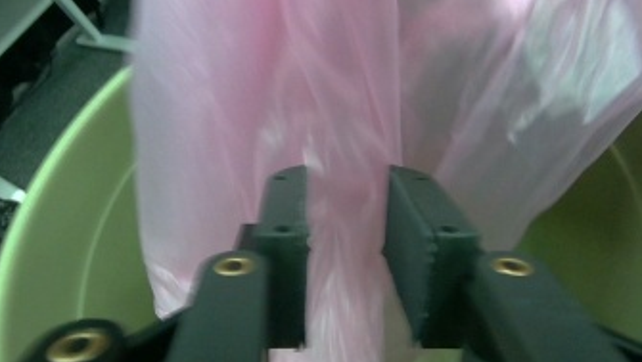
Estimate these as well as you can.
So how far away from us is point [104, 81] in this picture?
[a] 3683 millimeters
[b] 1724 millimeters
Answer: [b]
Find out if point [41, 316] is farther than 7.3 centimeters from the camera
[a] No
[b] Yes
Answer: [b]
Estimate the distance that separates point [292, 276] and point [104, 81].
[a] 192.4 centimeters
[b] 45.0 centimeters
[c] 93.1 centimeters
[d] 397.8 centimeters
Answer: [a]
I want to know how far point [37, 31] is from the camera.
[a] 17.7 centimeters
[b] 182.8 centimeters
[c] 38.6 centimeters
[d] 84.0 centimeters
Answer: [b]
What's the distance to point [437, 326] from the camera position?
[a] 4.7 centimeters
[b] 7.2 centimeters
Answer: [b]
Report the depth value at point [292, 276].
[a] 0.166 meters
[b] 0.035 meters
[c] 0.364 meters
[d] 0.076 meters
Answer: [d]
